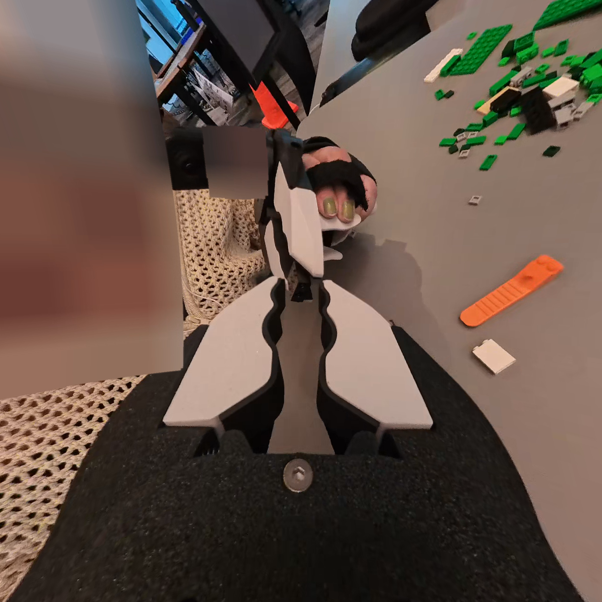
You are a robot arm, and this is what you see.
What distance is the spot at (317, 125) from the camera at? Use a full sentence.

The picture puts the spot at (317, 125) at a depth of 483 millimetres.

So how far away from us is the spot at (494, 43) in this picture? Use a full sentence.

Relative to the camera, the spot at (494, 43) sits at a depth of 301 millimetres.

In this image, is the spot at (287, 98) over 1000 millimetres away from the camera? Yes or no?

yes

